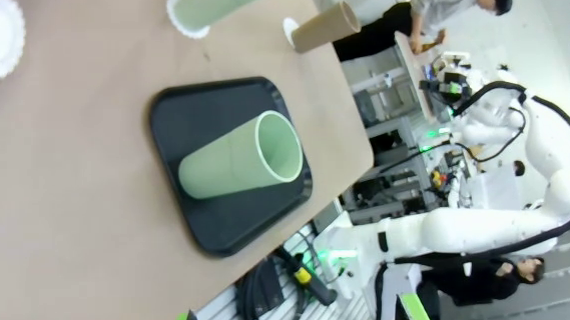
3D dist the tray seen at [191, 116] to the green cup seen at [257, 154]:
20.1 centimeters
the green cup seen at [257, 154] width across:
7.2 centimeters
